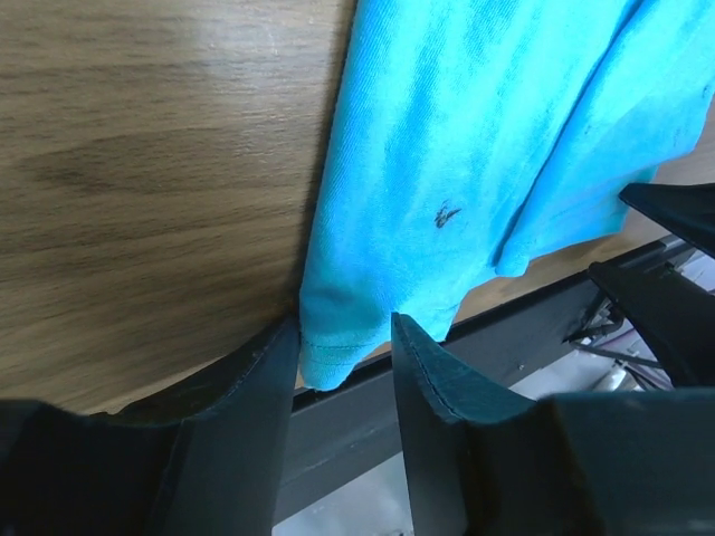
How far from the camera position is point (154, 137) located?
0.083 metres

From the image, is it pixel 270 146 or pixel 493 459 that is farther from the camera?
pixel 270 146

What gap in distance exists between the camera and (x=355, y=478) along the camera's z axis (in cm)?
31.3

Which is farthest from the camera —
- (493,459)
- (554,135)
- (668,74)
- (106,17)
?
(668,74)

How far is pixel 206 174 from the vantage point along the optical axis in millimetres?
94

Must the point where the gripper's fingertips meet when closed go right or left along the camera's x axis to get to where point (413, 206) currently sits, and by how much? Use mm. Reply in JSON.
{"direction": "right", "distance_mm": 22}

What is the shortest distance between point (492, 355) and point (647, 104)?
0.180 metres

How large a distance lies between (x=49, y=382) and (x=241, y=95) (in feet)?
0.275

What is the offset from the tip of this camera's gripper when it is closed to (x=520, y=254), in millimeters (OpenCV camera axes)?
(77, -25, 45)

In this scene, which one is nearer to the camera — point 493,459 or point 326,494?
point 493,459

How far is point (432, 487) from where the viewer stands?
0.065 m

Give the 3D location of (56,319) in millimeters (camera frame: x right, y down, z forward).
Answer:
(-68, 10, 96)

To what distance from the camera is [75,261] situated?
0.296 ft

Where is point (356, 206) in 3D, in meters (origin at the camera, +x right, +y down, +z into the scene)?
(-0.001, -0.019, 0.121)

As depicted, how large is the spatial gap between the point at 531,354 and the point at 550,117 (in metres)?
0.263

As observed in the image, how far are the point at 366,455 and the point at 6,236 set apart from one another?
0.841 feet

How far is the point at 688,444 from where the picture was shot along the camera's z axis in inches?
1.25

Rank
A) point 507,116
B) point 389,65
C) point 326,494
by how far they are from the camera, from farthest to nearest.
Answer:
point 326,494, point 507,116, point 389,65

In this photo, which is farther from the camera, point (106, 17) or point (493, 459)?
point (106, 17)

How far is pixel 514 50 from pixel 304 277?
0.088 m

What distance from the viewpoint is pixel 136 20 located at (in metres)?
0.069

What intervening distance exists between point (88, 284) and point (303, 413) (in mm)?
123

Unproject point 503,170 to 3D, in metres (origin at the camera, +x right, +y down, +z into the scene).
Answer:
(0.051, -0.037, 0.155)

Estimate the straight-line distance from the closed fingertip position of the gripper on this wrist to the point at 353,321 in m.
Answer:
0.004

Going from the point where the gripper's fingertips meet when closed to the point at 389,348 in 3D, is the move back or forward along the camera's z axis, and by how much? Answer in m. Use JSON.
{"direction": "forward", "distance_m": 0.059}

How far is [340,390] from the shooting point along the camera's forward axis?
0.209 meters

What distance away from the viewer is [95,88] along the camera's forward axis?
0.072 metres
